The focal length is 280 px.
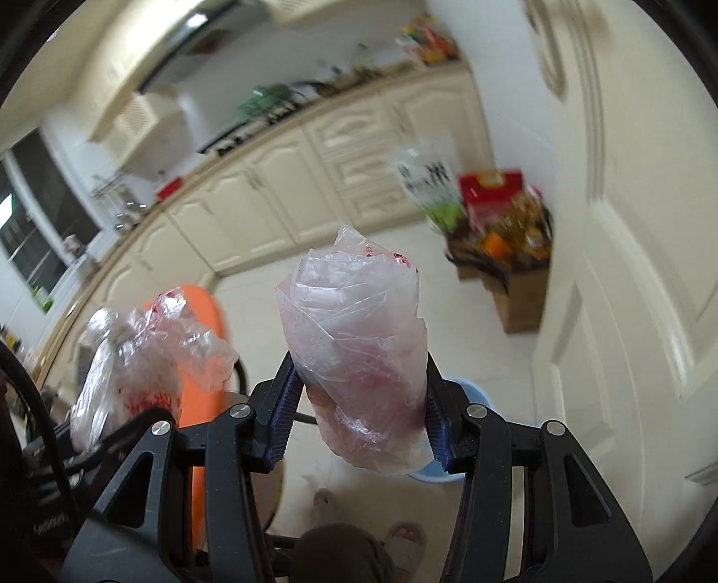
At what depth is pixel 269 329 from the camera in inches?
55.89

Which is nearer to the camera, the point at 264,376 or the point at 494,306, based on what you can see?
the point at 494,306

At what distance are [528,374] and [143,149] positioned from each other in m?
2.939

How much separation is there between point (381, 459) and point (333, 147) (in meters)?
1.364

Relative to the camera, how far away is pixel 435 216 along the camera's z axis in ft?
4.221

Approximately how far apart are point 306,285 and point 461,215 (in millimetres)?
1290

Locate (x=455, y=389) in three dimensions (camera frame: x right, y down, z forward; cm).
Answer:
(3.7, 3.7, 9.3)

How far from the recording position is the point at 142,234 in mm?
1419

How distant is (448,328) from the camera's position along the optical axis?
3.283 ft

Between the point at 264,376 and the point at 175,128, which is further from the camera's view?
the point at 175,128

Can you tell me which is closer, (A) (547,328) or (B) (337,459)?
(A) (547,328)

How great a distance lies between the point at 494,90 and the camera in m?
0.704

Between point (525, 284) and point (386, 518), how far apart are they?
0.792 meters

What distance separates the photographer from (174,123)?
1.570 m

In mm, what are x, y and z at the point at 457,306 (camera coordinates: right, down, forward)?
(405, 62, 1051)

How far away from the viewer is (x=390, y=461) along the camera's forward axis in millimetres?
104

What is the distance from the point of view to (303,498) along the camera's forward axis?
2.412ft
